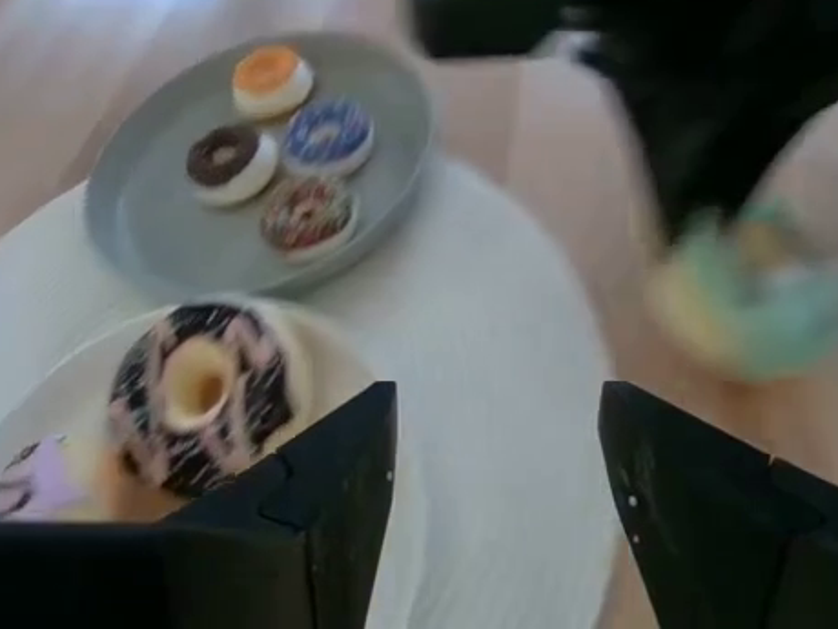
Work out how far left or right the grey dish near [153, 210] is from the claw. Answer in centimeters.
16.6 centimeters to the left
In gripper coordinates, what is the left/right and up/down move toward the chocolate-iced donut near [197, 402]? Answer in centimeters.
10.2 centimeters to the left, 5.9 centimeters down
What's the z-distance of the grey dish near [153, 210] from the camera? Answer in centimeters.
33.0 centimeters
